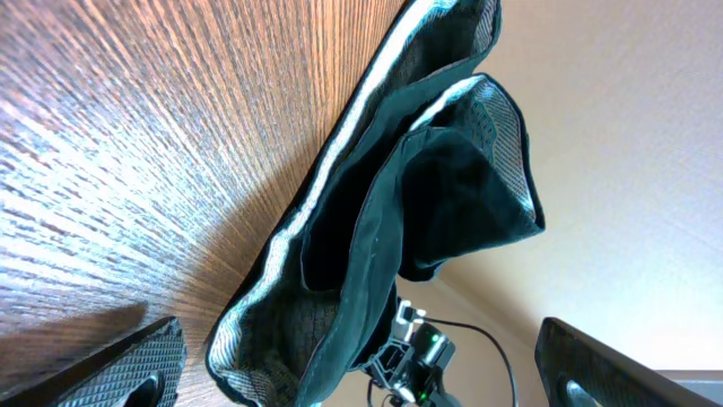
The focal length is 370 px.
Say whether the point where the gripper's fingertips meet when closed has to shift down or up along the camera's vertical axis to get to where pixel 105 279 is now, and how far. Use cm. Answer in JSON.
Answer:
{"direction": "up", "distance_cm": 1.8}

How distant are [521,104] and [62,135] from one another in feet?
1.90

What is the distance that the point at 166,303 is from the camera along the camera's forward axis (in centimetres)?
10.1

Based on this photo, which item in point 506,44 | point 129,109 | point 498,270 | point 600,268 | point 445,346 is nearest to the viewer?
point 129,109

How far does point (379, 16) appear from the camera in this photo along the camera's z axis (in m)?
0.14

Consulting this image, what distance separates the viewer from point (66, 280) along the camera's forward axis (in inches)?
2.55

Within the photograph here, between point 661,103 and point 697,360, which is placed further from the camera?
point 697,360

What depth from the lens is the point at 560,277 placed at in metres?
0.79

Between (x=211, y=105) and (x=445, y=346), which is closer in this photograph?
(x=211, y=105)

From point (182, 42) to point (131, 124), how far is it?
0.054 ft

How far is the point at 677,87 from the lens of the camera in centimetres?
39.8

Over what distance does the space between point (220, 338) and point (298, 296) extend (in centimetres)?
3.5

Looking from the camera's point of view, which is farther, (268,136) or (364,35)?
(364,35)

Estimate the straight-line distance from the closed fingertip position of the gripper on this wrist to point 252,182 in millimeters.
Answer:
54

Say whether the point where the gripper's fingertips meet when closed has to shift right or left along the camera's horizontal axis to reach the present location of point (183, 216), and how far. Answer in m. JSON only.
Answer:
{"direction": "left", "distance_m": 0.042}

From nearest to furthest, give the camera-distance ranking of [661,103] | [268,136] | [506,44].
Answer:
[268,136] → [661,103] → [506,44]

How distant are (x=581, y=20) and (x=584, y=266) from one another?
1.613 ft

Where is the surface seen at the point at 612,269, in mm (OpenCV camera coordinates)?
(470, 122, 679)

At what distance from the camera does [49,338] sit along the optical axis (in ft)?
0.22

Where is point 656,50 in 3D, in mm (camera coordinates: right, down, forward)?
(314, -164, 385)

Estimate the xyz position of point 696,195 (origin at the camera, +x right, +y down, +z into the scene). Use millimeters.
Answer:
(439, -12, 475)

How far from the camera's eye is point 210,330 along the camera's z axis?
142mm

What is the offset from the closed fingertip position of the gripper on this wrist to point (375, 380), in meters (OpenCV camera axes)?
(0.021, 0.220, 0.431)

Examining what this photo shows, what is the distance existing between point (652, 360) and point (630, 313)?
18.5cm

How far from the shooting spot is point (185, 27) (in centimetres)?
6.1

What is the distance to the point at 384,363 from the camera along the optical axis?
507mm

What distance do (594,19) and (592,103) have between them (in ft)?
0.36
